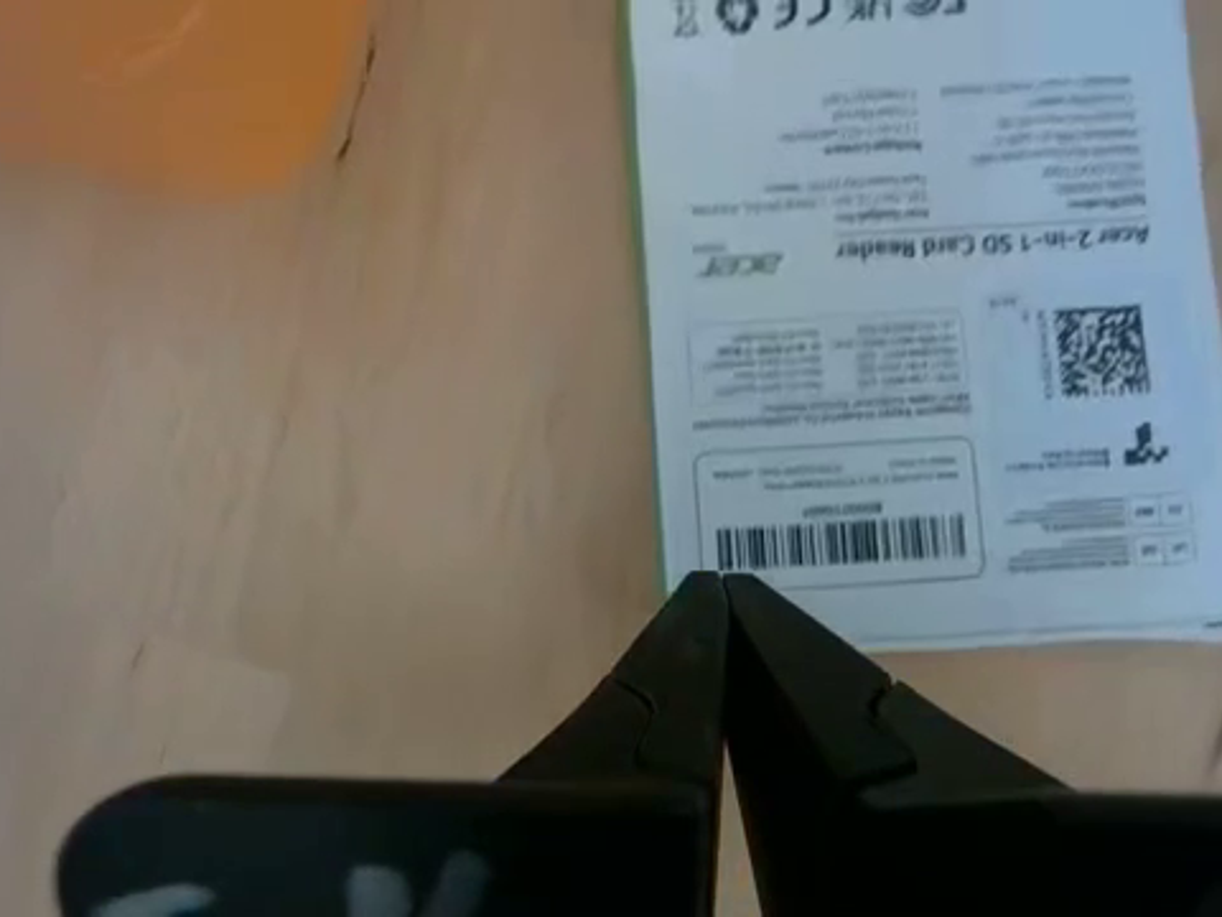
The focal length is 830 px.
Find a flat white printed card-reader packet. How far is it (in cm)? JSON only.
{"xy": [915, 304], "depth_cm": 13.0}
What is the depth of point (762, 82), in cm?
13.7
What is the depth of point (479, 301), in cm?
13.6
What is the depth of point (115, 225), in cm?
13.9
